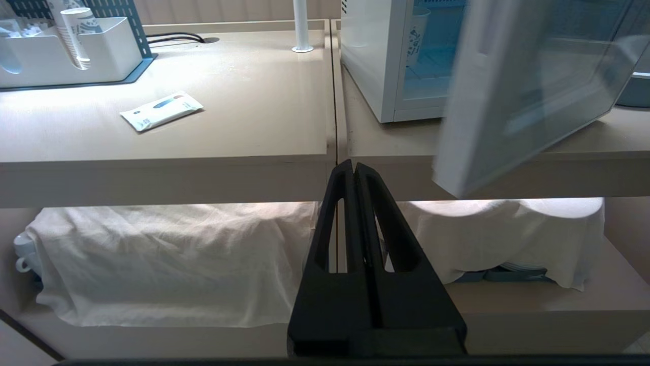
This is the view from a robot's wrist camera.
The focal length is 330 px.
Depth of the surface at (x=398, y=25) from the viewer in millimetres?
About 443 mm.
Depth of the surface at (x=305, y=86) from the viewer in millimetres?
About 690 mm.
Depth of the surface at (x=269, y=216) from the viewer in millimetres?
About 783 mm.
Depth of the surface at (x=596, y=317) from the viewer in millimetres?
About 851 mm.
Depth of the surface at (x=66, y=119) from the viewer in millimetres?
About 604 mm.
Depth of the surface at (x=624, y=80) from the viewer in millimetres?
About 518 mm.
